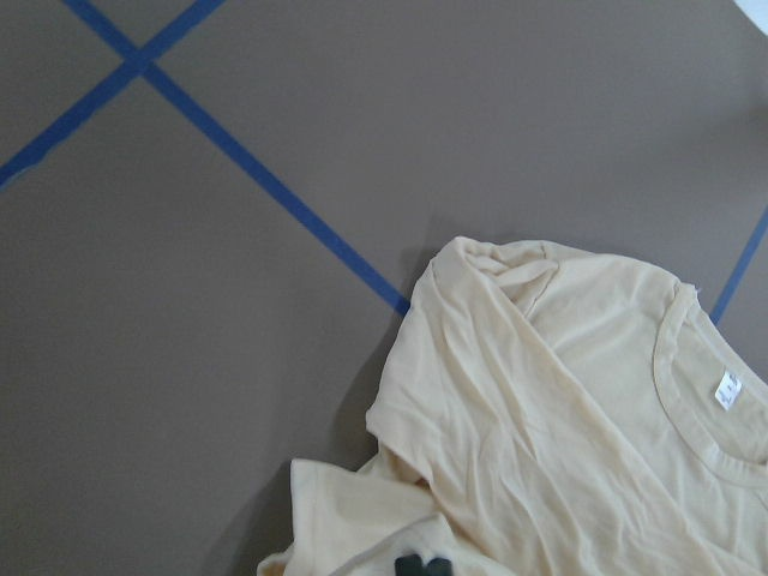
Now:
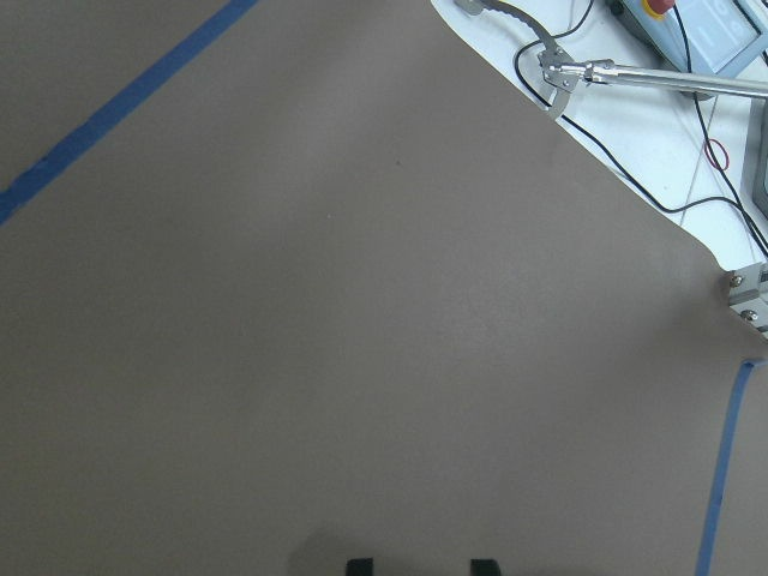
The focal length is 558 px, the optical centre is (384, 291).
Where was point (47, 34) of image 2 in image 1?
out of view
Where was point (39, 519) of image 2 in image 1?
[321, 120]
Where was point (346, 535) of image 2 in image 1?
[490, 184]
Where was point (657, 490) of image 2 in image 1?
[707, 225]
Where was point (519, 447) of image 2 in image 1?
[610, 166]
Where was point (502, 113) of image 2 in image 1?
out of view
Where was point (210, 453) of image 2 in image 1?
[414, 111]
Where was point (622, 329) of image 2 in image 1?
[703, 108]
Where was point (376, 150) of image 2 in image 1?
out of view
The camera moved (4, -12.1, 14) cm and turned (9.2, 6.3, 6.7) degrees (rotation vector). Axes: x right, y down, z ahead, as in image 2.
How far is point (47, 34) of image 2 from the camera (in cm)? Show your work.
In image 1: out of view, so can't triangulate
Depth ≈ 25.2 cm
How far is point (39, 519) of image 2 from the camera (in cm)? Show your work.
In image 1: (321, 120)
Lens distortion: small
Without the rotation = (321, 120) rotated by (-9.2, -6.3, -6.7) degrees = (247, 223)
Disparity in y = 223 - 519 = -296 px
Pixels from centre = 223 - 291 = -68 px
Depth = (focal length · move down - pixels from centre · move ahead) / disparity = (558 · (-12.1) - (-68) · 14) / (-296) = (-6751.8 - (-952)) / (-296) = -5799.8 / (-296) = 19.6 cm
